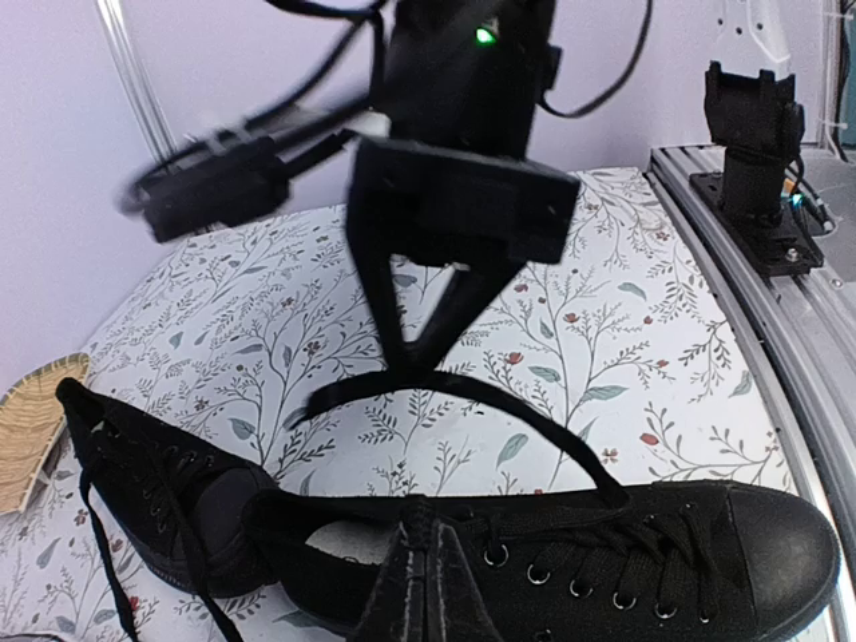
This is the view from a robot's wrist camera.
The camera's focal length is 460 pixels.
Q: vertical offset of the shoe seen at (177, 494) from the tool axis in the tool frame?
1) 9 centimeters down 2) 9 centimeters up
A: 1) 9 centimeters down
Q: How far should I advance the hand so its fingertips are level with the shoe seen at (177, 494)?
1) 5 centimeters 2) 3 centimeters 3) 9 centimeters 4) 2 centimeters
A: 3) 9 centimeters
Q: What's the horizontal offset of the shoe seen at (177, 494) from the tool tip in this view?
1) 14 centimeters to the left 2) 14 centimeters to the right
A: 1) 14 centimeters to the left
